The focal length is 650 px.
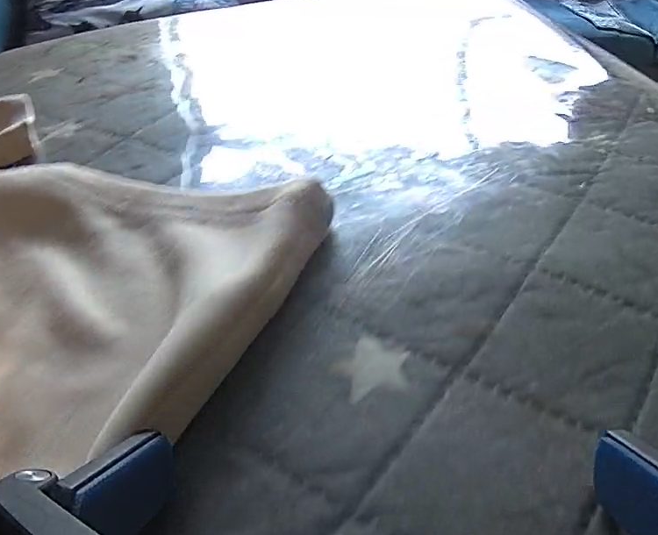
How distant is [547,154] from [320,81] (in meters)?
0.13

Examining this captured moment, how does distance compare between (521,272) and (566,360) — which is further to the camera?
(521,272)

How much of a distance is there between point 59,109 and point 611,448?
303 millimetres

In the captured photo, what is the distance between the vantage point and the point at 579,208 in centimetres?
23.1

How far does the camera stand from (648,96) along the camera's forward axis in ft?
1.05

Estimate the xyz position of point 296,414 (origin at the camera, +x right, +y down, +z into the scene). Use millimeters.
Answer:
(-8, 36, 158)

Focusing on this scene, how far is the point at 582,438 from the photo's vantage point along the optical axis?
149 mm

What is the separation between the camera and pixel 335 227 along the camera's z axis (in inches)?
8.76

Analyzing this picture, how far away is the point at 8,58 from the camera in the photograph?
39.8 centimetres

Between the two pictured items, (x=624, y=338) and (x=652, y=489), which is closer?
(x=652, y=489)

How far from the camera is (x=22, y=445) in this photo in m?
0.13

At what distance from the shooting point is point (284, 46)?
37.0 centimetres

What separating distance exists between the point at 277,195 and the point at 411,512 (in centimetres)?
11.7

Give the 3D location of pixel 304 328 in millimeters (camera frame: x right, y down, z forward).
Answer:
(-7, 17, 183)

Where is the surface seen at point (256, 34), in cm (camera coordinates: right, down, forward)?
(-4.7, -14.6, 39.2)

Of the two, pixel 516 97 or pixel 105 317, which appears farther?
pixel 516 97

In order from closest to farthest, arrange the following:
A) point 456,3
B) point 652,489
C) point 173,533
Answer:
1. point 652,489
2. point 173,533
3. point 456,3

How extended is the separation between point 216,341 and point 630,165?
0.20 m

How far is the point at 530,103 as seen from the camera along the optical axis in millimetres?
305

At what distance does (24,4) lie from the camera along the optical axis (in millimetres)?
1502

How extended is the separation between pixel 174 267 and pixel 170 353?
3.5cm

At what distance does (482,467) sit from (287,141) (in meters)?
0.17

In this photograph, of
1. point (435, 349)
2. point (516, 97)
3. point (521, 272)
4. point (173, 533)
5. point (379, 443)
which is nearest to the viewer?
point (173, 533)
